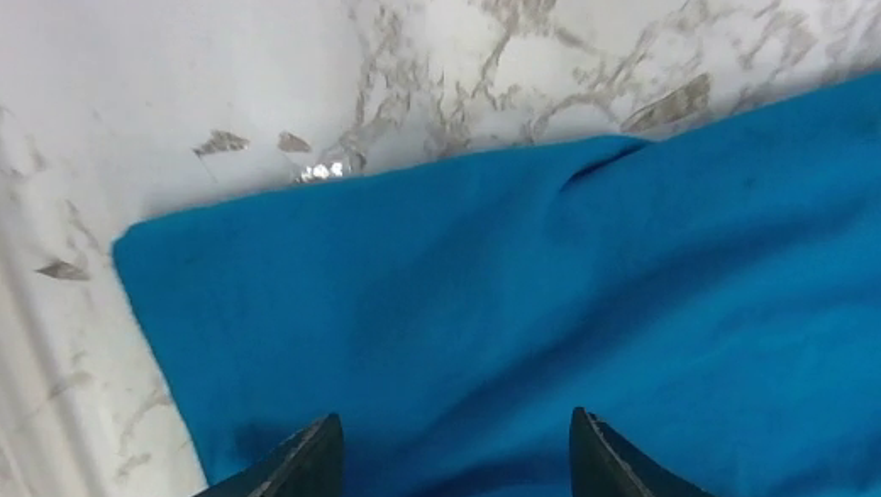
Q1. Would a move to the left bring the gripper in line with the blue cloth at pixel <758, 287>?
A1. no

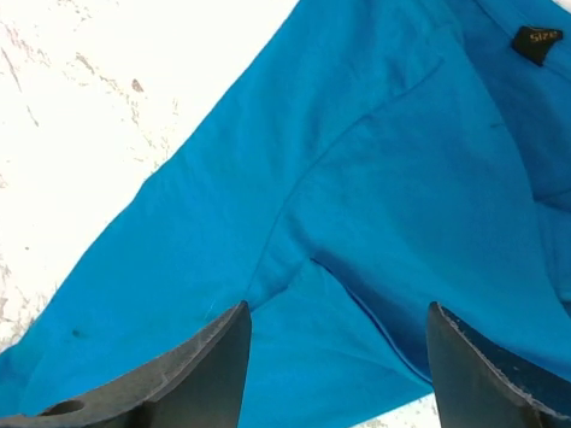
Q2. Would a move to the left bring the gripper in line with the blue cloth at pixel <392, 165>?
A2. no

